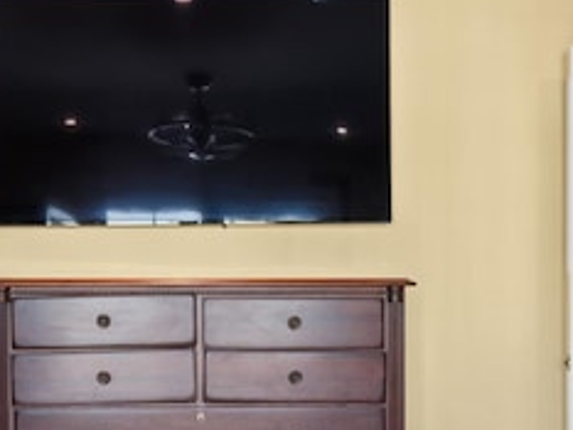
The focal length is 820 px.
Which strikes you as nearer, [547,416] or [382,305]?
[382,305]

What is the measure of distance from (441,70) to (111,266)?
141 centimetres

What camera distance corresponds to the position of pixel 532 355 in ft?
10.1

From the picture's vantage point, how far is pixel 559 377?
3082 millimetres

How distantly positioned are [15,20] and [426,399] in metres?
2.03

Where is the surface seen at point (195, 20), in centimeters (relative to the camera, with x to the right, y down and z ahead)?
(-34, -69, 303)

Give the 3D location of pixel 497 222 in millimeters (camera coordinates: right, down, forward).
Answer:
(770, 40, 3129)

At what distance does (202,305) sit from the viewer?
2.46 meters

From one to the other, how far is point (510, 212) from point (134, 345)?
152 cm

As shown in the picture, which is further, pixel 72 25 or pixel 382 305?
pixel 72 25

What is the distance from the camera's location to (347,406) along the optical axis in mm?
2475

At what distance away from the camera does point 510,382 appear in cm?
307

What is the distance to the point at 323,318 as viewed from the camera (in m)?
2.50

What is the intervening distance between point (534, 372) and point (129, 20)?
1957 mm

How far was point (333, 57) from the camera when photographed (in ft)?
10.1

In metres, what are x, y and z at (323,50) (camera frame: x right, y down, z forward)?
(0.12, -0.58, 3.07)

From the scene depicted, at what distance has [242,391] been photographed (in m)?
2.44

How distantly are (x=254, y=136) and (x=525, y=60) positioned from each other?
105 cm

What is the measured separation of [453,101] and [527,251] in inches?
24.3

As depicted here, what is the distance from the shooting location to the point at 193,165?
296 cm

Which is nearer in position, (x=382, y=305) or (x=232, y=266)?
(x=382, y=305)
